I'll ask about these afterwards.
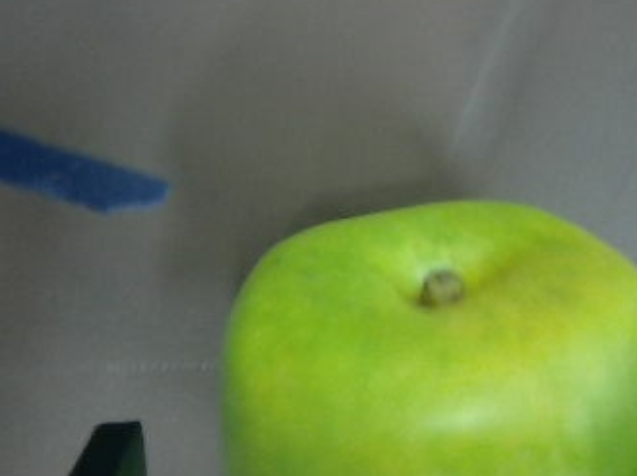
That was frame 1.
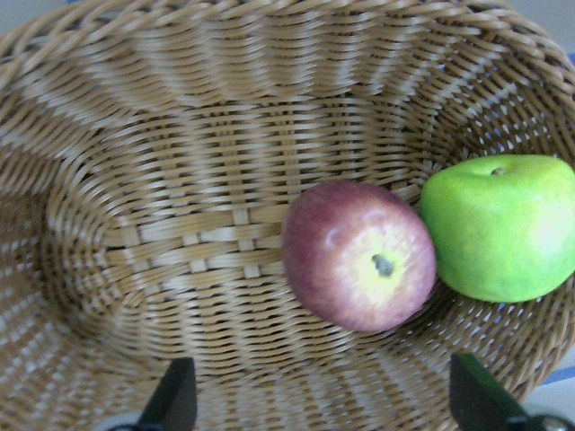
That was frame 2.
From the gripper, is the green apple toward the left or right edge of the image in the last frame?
right
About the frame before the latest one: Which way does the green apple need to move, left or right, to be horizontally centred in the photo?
left
